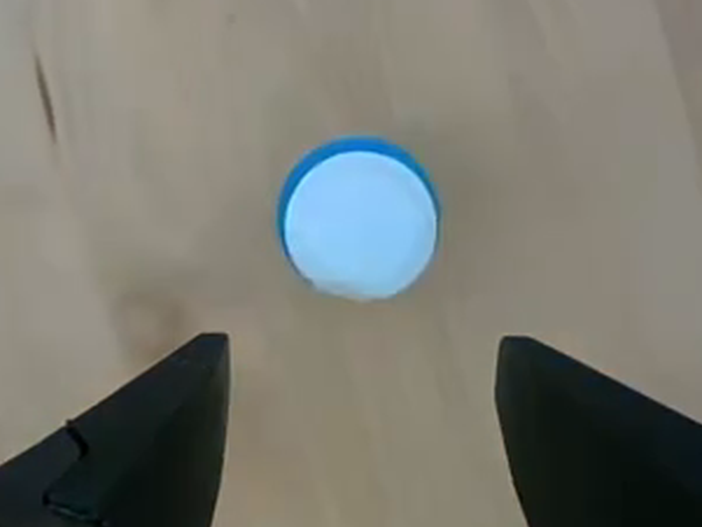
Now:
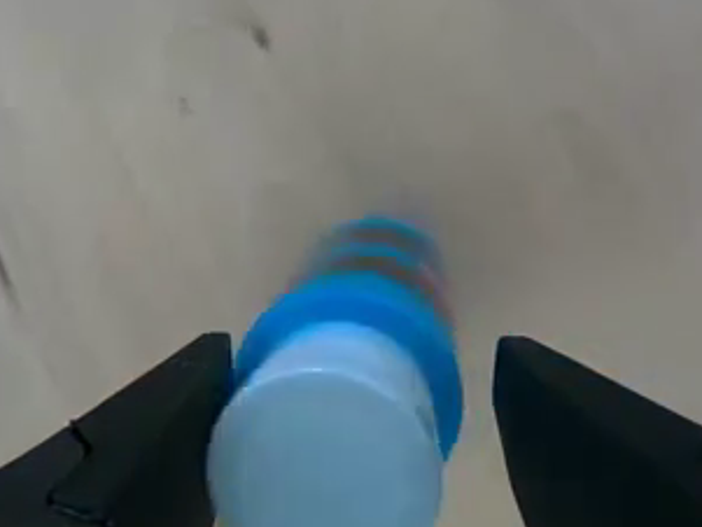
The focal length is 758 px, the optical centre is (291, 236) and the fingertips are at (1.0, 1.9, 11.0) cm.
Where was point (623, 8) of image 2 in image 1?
[572, 15]
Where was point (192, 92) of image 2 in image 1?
[239, 10]
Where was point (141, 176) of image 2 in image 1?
[184, 68]
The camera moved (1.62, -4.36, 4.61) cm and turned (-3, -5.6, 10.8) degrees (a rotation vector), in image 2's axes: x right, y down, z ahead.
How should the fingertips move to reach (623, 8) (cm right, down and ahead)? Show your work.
Match in image 1: (572, 15)
Lens distortion: small
With the camera's turn undone = (572, 15) rotated by (3, 5.6, -10.8) degrees = (612, -98)
Disparity in y = -98 - 8 = -106 px
Pixels from centre = -98 - 236 = -334 px
Depth = (focal length × move down - pixels from centre × move ahead) / disparity = (758 × (-4.36) - (-334) × 4.61) / (-106) = (-3304.88 - (-1539.74)) / (-106) = -1765.14 / (-106) = 16.7 cm
Right of the camera = (x - centre x) × depth / focal length = (623 - 291) × 16.7 / 758 = 7.3 cm
Down from the camera = (y - centre y) × depth / focal length = (8 - 236) × 16.7 / 758 = -5.0 cm
Offset = (right, down, depth) - fingertips = (7.3, -5.0, 16.7) - (1.0, 1.9, 11.0) = (6.3, -6.9, 5.7) cm
If I closed now, would that point be between the fingertips? no
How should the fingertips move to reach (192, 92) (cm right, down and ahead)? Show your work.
Match in image 1: (239, 10)
Lens distortion: small
With the camera's turn undone = (239, 10) rotated by (3, 5.6, -10.8) degrees = (267, -26)
Disparity in y = -26 - 92 = -118 px
Pixels from centre = -26 - 236 = -262 px
Depth = (focal length × move down - pixels from centre × move ahead) / disparity = (758 × (-4.36) - (-262) × 4.61) / (-118) = (-3304.88 - (-1207.82)) / (-118) = -2097.06 / (-118) = 17.8 cm
Right of the camera = (x - centre x) × depth / focal length = (192 - 291) × 17.8 / 758 = -2.3 cm
Down from the camera = (y - centre y) × depth / focal length = (92 - 236) × 17.8 / 758 = -3.4 cm
Offset = (right, down, depth) - fingertips = (-2.3, -3.4, 17.8) - (1.0, 1.9, 11.0) = (-3.3, -5.3, 6.8) cm
If I closed now, would that point be between the fingertips? no
